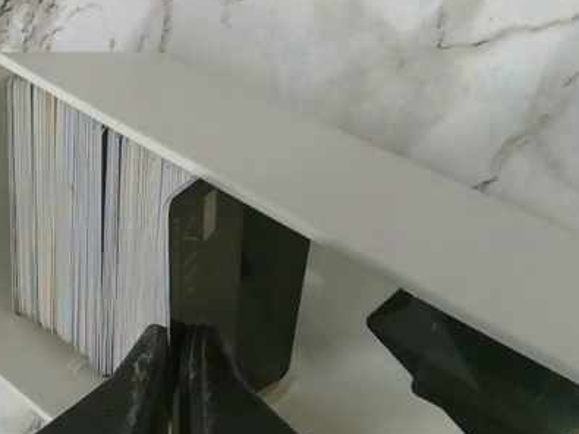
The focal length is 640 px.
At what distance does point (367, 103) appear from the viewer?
0.199 m

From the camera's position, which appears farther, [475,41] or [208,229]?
[475,41]

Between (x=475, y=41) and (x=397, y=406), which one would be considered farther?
(x=397, y=406)

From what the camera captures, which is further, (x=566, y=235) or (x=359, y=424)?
(x=359, y=424)

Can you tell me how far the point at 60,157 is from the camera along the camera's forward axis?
7.05 inches

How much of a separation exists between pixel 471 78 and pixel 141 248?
0.336 feet

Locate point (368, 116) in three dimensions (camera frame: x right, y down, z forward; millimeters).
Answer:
(23, -30, 200)

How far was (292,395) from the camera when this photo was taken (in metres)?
0.230

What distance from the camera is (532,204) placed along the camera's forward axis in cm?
18.3

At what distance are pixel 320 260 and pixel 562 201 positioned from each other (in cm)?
7.5

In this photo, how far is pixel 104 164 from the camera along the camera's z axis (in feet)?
0.559

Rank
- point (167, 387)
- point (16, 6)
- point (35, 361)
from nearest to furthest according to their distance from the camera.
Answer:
point (167, 387), point (35, 361), point (16, 6)

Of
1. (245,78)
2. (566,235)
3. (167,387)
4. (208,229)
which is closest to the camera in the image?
(167,387)

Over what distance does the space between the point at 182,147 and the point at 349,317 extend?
96mm

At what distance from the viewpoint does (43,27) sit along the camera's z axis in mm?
259

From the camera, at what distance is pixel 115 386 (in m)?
0.099

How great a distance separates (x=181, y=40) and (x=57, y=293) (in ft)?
0.325

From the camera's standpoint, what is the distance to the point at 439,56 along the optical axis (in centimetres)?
18.7

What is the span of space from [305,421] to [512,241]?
109 mm

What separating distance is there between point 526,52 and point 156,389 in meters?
0.133

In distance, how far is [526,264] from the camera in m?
0.146

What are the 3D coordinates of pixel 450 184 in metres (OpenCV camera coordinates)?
(0.045, -0.009, 0.186)

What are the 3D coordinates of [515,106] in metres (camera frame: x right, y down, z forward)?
(0.060, -0.029, 0.180)
